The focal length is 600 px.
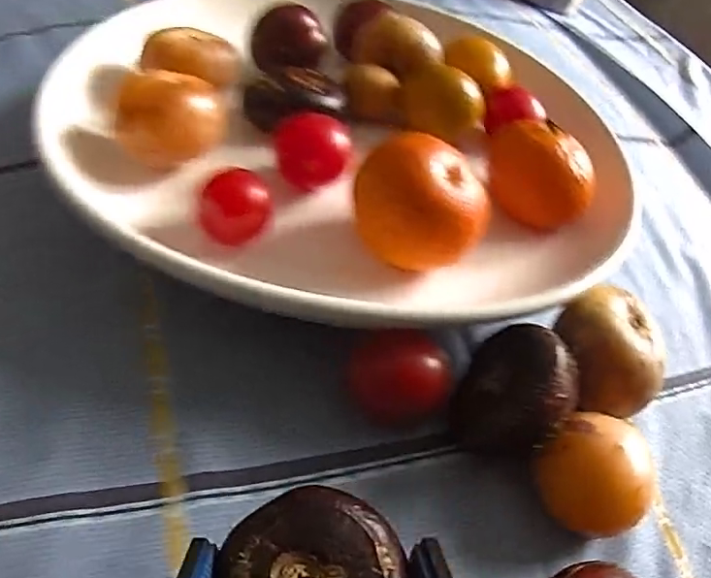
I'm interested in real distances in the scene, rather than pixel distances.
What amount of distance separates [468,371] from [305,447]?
5.5 cm

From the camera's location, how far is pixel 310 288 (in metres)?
0.194

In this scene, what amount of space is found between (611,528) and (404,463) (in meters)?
0.066

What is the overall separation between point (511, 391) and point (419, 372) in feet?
0.089

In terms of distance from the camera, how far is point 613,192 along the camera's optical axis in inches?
9.55

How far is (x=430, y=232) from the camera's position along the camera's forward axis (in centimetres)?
18.8

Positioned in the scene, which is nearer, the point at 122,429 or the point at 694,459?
the point at 122,429

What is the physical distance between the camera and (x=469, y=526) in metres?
0.163

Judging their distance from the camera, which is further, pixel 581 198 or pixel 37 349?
pixel 581 198

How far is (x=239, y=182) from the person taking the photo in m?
0.192

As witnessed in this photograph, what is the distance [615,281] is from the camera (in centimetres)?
25.0

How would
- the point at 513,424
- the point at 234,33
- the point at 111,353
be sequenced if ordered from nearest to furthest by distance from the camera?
1. the point at 513,424
2. the point at 111,353
3. the point at 234,33

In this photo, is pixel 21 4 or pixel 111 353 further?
pixel 21 4

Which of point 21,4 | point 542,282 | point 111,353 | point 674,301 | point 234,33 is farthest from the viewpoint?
point 21,4

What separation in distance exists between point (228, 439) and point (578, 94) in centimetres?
24.6

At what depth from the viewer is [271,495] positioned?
15.9cm

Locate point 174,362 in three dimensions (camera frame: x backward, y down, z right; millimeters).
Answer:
(-183, 22, -58)

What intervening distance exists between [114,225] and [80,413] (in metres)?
0.058

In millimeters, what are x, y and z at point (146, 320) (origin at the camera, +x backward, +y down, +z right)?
(-192, 9, -70)

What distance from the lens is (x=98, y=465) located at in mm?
155

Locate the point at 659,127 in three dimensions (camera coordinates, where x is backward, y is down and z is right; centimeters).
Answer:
(-37.1, -12.2, 21.1)

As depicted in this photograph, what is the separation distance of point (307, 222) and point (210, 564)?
14.2cm

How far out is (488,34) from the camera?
0.320 m
